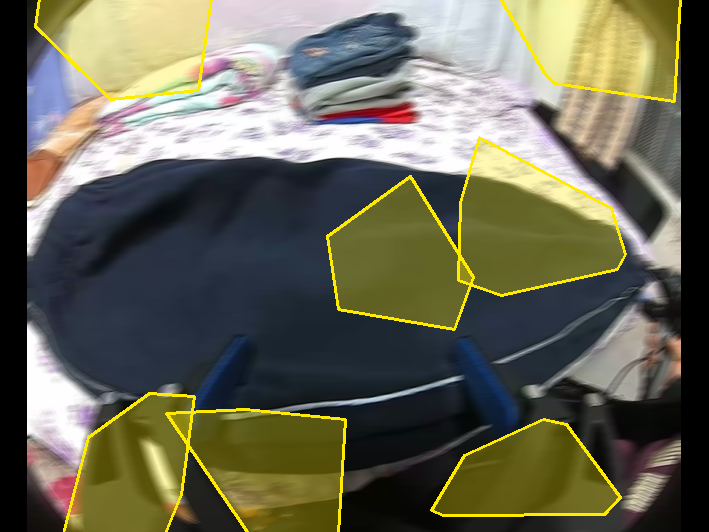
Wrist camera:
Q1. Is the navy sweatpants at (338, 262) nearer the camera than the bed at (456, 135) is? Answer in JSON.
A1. {"result": true}

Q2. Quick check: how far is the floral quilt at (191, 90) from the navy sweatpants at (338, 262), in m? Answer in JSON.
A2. {"result_m": 0.52}

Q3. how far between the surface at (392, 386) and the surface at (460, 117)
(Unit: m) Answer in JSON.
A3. {"result_m": 0.65}

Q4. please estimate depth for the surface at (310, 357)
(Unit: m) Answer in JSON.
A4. {"result_m": 0.11}

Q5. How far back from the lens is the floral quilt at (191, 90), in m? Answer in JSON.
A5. {"result_m": 0.34}

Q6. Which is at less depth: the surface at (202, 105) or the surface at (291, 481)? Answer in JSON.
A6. {"result": "surface at (291, 481)"}

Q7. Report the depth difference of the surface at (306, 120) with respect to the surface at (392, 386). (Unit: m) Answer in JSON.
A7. {"result_m": 0.25}

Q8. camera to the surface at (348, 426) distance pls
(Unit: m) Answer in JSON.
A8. {"result_m": 0.09}

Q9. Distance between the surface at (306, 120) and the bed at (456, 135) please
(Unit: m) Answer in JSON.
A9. {"result_m": 0.28}

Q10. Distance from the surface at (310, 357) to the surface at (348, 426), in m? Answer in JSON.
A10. {"result_m": 0.04}

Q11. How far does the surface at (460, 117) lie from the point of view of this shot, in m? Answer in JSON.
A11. {"result_m": 0.51}

